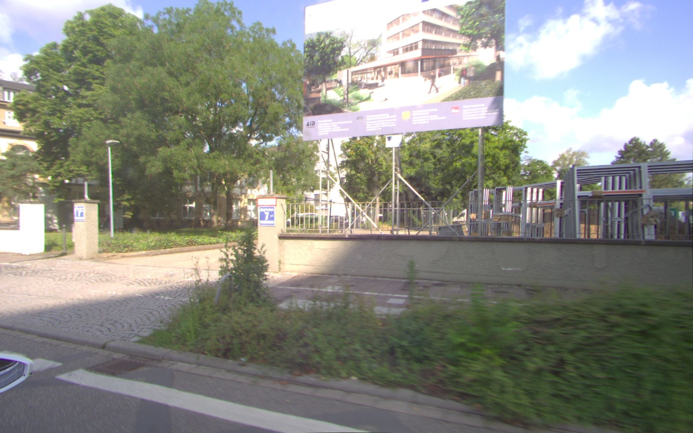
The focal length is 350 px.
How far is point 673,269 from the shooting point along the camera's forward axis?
20.9 ft

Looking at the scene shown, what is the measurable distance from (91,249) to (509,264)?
13.4m

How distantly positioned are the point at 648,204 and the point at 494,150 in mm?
24592

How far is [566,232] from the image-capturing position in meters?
7.88

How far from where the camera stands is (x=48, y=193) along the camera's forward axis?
26.3 m

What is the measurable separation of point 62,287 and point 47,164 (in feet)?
71.8

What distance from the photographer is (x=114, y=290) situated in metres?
7.93

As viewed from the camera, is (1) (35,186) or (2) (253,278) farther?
(1) (35,186)

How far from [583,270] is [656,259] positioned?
1.16 meters

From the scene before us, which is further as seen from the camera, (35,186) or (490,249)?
(35,186)

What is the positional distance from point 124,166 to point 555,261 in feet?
76.1

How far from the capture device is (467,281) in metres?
7.68

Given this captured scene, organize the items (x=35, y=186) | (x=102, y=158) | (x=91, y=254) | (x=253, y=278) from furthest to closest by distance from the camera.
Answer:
(x=35, y=186) > (x=102, y=158) > (x=91, y=254) > (x=253, y=278)

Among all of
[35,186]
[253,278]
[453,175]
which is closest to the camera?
[253,278]

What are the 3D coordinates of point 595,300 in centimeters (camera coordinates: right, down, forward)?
(444, 133, 633)

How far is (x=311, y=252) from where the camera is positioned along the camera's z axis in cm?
906

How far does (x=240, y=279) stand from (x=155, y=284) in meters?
3.94

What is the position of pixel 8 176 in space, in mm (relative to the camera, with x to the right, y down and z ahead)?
(-22279, -2943, 23341)

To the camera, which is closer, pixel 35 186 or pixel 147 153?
pixel 147 153

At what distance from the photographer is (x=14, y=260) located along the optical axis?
12245 mm

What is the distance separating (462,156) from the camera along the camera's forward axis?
1239 inches

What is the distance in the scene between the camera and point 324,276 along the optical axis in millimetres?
8904

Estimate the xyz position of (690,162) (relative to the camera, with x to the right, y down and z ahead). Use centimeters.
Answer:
(707, -119, 730)
